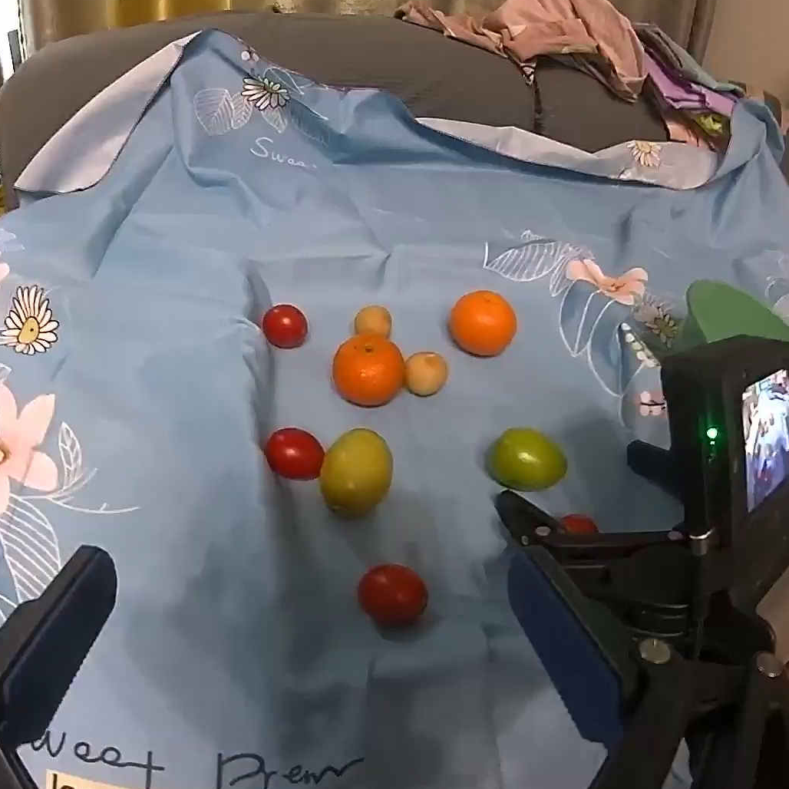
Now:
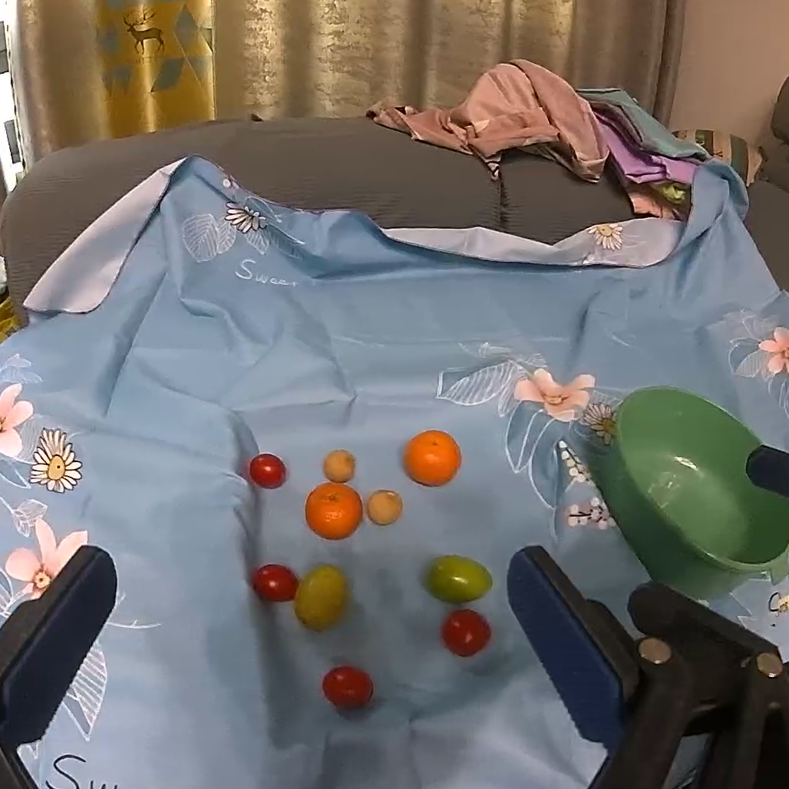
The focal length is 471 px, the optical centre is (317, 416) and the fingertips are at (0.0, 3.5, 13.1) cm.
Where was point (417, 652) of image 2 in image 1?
[481, 550]
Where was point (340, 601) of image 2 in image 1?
[381, 476]
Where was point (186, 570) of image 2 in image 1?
[179, 437]
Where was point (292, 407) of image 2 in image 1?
[317, 261]
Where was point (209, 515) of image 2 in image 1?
[213, 368]
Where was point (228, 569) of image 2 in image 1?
[234, 431]
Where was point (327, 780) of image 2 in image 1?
[368, 731]
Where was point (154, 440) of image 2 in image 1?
[148, 292]
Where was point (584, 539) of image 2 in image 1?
[658, 431]
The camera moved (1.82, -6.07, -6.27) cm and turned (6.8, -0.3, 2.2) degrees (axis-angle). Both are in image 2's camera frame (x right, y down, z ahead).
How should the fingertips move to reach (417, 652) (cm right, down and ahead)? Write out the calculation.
Match in image 1: (481, 550)
Lens distortion: significant, but it mostly cancels in the depth
Without the rotation = (481, 550) rotated by (-6.8, 0.3, -2.2) degrees = (497, 606)
Parallax in x = 497 − 417 = 80 px
Pixels from centre = 497 − 317 = 180 px
Depth = (focal length × move right − pixels from centre × move ahead) ÷ parallax = (471 × 1.82 − 180 × (-6.27)) ÷ 80 = (857.22 − (-1128.6)) ÷ 80 = 1985.82 ÷ 80 = 24.8 cm
Right of the camera ≈ 5.9 cm
Down from the camera ≈ 13.9 cm
From the fingertips = (right, down, depth) − fingertips = (5.9, 13.9, 24.8) − (0.0, 3.5, 13.1) = (5.9, 10.4, 11.7) cm
Is that point where the fingertips would close? no
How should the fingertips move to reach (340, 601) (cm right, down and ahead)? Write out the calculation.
Match in image 1: (381, 476)
Lens distortion: too large to triangulate
Depth ≈ 26.5 cm
Right of the camera ≈ 1.3 cm
Down from the camera ≈ 11.0 cm
From the fingertips = (right, down, depth) − fingertips = (1.3, 11.0, 26.5) − (0.0, 3.5, 13.1) = (1.3, 7.5, 13.4) cm
Is that point where the fingertips would close? no
